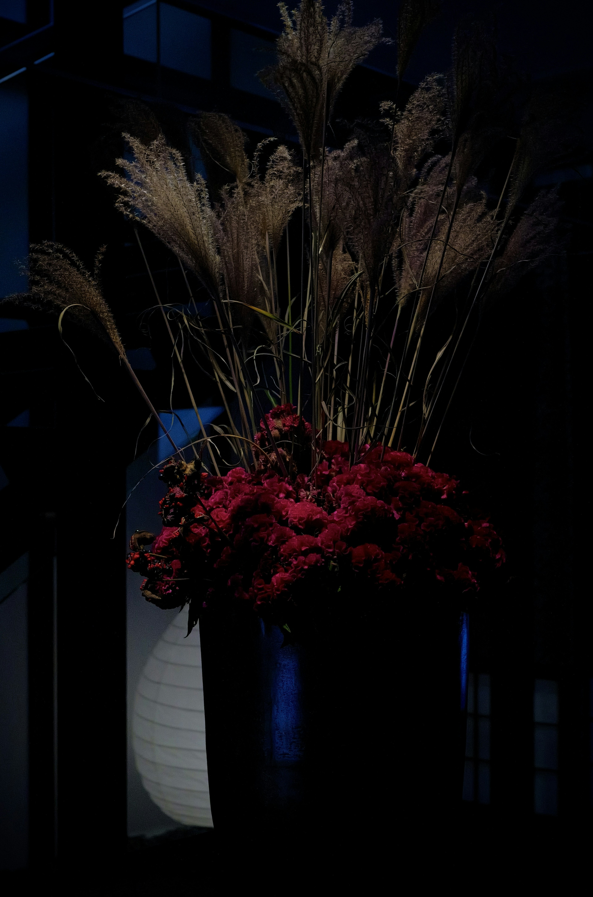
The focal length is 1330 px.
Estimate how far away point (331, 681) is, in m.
2.02
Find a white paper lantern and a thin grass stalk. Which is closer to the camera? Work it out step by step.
White paper lantern: pixel (174, 727), depth ~ 242.9 cm
Thin grass stalk: pixel (314, 352), depth ~ 212.3 cm
Comparison: 212.3 < 242.9
Answer: thin grass stalk
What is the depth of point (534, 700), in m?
2.76
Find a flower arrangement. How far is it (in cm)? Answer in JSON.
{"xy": [311, 534], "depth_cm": 205.1}
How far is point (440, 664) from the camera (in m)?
2.06
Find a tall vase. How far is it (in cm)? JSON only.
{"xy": [334, 721], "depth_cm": 201.6}
